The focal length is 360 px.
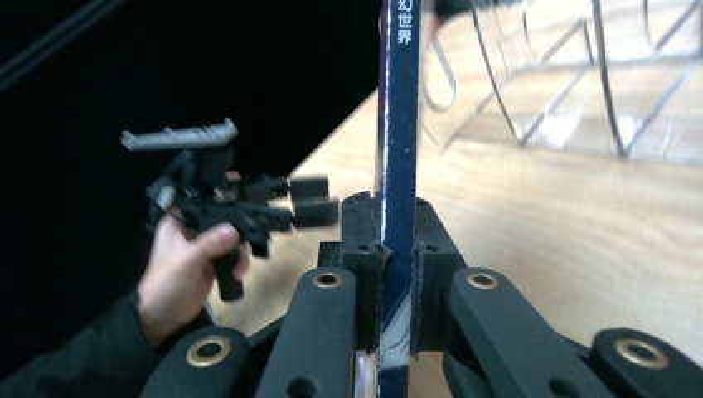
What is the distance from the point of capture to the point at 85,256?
116.7 centimetres

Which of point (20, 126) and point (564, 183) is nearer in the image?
point (564, 183)

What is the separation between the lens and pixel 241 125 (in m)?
1.35

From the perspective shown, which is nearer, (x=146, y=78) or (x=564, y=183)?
(x=564, y=183)

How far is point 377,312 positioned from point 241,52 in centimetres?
138.1

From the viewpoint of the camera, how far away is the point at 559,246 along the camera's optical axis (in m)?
0.23

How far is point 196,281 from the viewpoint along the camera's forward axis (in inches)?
12.08

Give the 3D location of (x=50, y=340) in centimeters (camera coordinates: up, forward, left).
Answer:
(-46.3, 117.3, 98.3)

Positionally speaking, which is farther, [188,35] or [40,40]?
[188,35]

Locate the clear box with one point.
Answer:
(581, 75)

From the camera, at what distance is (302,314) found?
6.2cm

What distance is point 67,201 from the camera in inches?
43.37

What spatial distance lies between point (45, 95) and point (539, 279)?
1.30 meters

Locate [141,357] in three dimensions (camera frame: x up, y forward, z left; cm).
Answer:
(-13.1, 29.7, 17.3)

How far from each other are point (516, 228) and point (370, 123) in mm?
314

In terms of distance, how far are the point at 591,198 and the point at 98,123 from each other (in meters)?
1.29

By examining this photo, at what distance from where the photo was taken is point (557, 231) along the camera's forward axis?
0.24 meters

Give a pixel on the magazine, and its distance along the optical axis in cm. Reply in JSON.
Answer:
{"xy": [398, 125], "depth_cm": 8.1}

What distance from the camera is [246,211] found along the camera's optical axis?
295 mm
